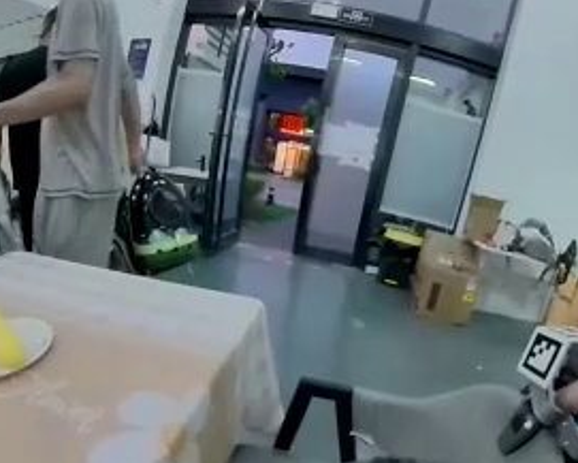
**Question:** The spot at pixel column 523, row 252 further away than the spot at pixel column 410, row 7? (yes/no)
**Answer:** no

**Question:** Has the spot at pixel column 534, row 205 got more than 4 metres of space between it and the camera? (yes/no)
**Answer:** no

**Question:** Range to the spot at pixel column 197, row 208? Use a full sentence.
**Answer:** The estimated depth of the spot at pixel column 197, row 208 from the camera is 3.49 metres.

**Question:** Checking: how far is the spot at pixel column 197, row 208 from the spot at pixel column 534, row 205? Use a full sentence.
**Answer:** A straight line from the spot at pixel column 197, row 208 to the spot at pixel column 534, row 205 would be 3.47 metres long.

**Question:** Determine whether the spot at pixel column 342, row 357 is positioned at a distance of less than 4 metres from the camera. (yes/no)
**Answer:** yes

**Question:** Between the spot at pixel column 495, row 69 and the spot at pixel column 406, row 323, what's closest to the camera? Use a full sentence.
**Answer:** Comparing how far the spot at pixel column 495, row 69 and the spot at pixel column 406, row 323 are from the camera, the nearer is the spot at pixel column 406, row 323.

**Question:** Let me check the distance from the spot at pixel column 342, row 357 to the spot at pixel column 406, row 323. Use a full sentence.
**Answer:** The real-world distance between the spot at pixel column 342, row 357 and the spot at pixel column 406, row 323 is approximately 0.84 metres.

